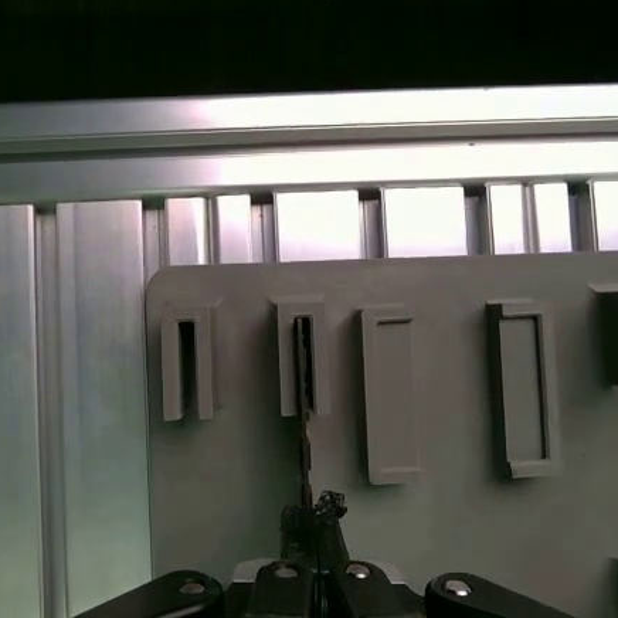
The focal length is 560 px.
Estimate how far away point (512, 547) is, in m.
0.196
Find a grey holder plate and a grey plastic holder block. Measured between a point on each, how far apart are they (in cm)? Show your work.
Grey holder plate: pixel (484, 440), depth ≈ 19.7 cm
Grey plastic holder block: pixel (520, 330), depth ≈ 19.0 cm
Difference across the image ≈ 4.0 cm
Depth difference = 19.7 - 19.0 = 0.7 cm
Straight-line distance = √(difference across the image² + depth difference²) = √(4.0² + 0.7²) = 4.1 cm
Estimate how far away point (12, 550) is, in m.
0.197
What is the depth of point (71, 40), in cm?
91.6
